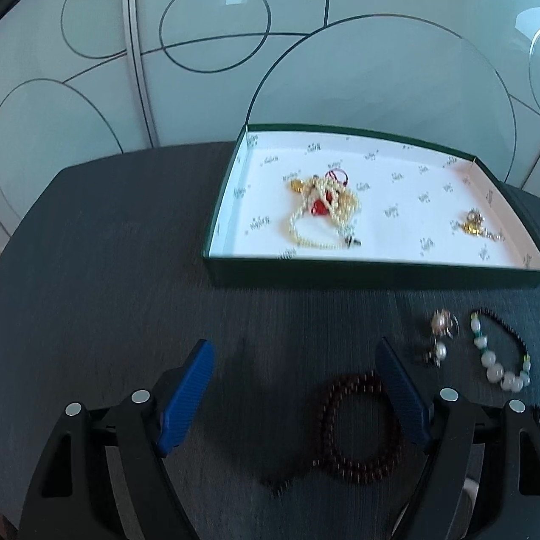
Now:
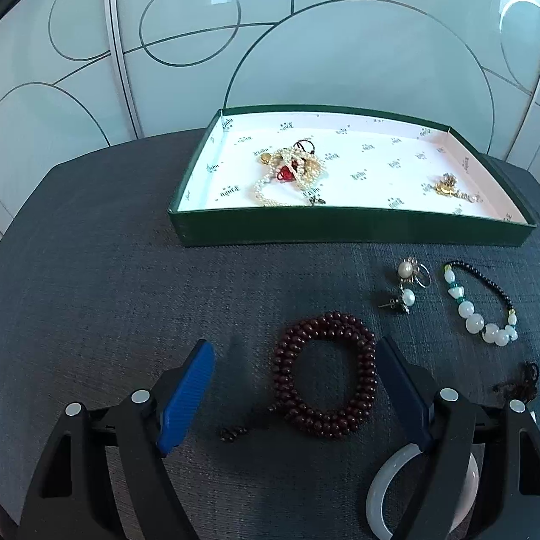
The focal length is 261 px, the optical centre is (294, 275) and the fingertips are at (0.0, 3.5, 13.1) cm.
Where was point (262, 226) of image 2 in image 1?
[299, 273]
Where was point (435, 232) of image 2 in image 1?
[464, 280]
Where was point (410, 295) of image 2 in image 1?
[442, 349]
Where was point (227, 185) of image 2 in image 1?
[257, 215]
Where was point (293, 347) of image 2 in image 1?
[335, 404]
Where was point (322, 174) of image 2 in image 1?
[356, 209]
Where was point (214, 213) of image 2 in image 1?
[251, 261]
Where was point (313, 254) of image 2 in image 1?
[350, 303]
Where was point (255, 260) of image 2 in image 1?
[292, 308]
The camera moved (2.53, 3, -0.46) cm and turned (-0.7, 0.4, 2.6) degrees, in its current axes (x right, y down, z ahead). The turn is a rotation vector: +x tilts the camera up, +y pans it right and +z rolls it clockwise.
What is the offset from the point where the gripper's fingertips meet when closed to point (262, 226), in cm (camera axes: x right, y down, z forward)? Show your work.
Same point in image 1: (299, 273)
Lens distortion: small
With the camera's turn undone = (299, 273) rotated by (0.7, -0.4, -2.6) degrees = (297, 270)
Disparity in y = 270 - 226 = 44 px
Pixels from centre = 270 - 275 = -5 px
Depth = (focal length * move down - pixels from centre * move ahead) / disparity = (261 * 3 - (-5) * (-0.46)) / 44 = (783 - 2.3) / 44 = 780.7 / 44 = 17.7 cm
Right of the camera = (x - centre x) * depth / focal length = (262 - 294) * 17.7 / 261 = -2.2 cm
Down from the camera = (y - centre y) * depth / focal length = (226 - 275) * 17.7 / 261 = -3.3 cm
From the fingertips = (right, down, depth) - fingertips = (-2.2, -3.3, 17.7) - (0.0, 3.5, 13.1) = (-2.2, -6.8, 4.6) cm
Would the fingertips close on that exact spot? no
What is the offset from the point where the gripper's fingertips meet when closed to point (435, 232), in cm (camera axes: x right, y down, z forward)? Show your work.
Same point in image 1: (464, 280)
Lens distortion: too large to triangulate
Estimated depth: about 18.1 cm
Right of the camera: about 11.0 cm
Down from the camera: about -3.4 cm
From the fingertips = (right, down, depth) - fingertips = (11.0, -3.4, 18.1) - (0.0, 3.5, 13.1) = (11.0, -6.9, 5.0) cm
Would the fingertips close on that exact spot? no
